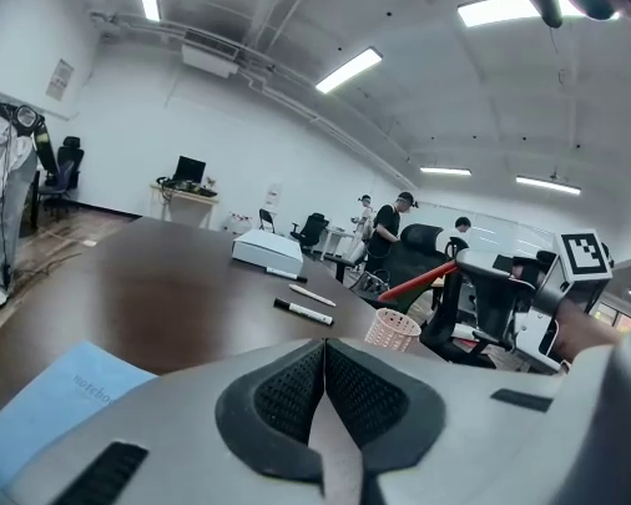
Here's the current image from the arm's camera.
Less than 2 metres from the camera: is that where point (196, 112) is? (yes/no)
no

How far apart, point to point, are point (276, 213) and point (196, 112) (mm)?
about 2465 millimetres

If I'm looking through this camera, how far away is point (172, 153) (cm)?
about 259.8 centimetres

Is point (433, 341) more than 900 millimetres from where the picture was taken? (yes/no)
yes

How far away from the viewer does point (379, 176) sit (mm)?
about 4943 millimetres

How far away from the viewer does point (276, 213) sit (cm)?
about 383.7 centimetres

